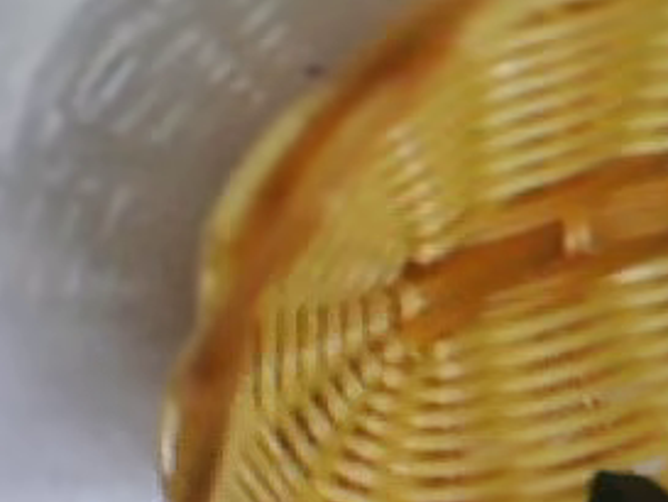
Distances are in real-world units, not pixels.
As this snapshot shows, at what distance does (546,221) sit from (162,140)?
0.173ft

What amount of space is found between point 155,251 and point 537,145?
5.5 centimetres

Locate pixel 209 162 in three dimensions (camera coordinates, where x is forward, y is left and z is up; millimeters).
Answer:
(176, 17, 12)

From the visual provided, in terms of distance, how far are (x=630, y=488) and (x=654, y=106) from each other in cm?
6.5

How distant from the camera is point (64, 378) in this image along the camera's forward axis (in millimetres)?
180

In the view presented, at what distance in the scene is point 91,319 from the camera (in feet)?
0.59

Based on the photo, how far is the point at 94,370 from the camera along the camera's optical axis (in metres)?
0.18

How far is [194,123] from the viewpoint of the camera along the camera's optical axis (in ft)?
0.57

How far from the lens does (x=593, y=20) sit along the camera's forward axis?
0.16m

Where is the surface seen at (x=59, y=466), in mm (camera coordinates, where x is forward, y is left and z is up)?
(184, 41, -32)

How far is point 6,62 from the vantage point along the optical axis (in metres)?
0.16

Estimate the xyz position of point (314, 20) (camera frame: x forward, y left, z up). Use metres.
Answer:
(0.170, 0.003, 0.031)

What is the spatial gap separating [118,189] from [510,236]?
53 millimetres

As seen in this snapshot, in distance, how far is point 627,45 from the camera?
0.16 metres

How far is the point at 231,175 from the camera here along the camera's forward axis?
174mm

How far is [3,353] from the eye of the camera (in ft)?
0.57
